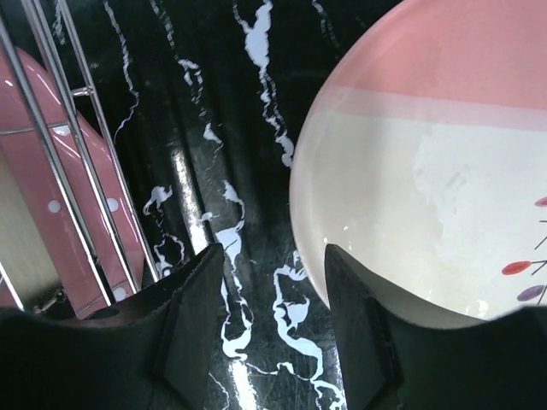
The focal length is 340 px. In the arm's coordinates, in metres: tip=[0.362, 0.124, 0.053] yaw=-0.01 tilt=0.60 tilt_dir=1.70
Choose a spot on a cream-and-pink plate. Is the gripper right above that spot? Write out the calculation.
Cream-and-pink plate: pixel (420, 166)
Spot straight below the gripper: (280, 221)
Error right in the image ≈ 0.073 m
Error up in the image ≈ 0.033 m
Image right, in the arm's axes = (cos(yaw), sin(yaw)) = (cos(-0.01), sin(-0.01)) = (1.000, -0.010)
Image up, in the arm's axes = (-sin(yaw), cos(yaw)) = (0.010, 1.000)
Move = error right · image right + error up · image up = 0.073 · (1.000, -0.010) + 0.033 · (0.010, 1.000) = (0.073, 0.032) m
Target = tip + move = (0.362, 0.124) + (0.073, 0.032) = (0.435, 0.156) m
Distance to move = √(0.073² + 0.032²) = 0.080 m
Lined up (within 0.02 m)? 0.080 ≥ 0.02, so no
